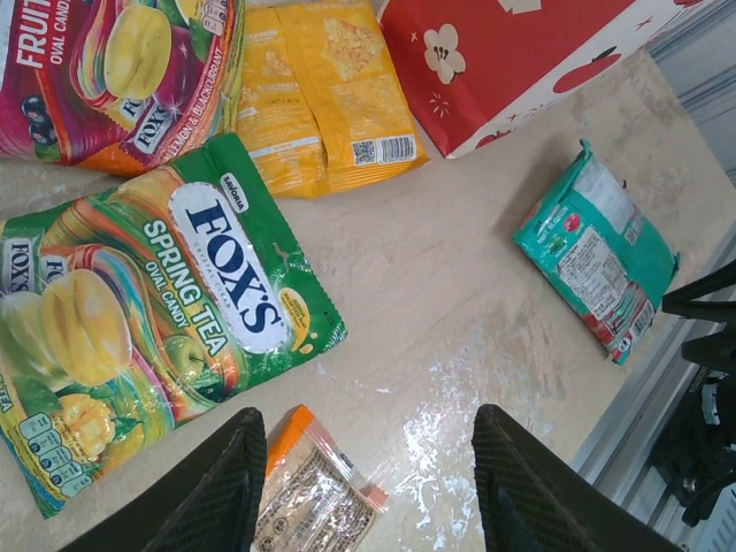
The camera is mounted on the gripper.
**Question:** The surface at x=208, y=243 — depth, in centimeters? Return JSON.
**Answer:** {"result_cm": 24}

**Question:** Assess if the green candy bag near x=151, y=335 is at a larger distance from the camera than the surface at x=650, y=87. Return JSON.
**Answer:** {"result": false}

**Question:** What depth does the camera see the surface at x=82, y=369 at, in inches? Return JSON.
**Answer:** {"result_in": 8}

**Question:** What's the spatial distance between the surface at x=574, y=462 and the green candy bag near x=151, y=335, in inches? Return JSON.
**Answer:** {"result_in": 12}

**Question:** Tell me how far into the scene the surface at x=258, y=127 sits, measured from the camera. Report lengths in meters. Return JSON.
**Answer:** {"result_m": 0.27}

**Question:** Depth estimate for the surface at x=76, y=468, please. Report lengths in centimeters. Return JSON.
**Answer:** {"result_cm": 20}

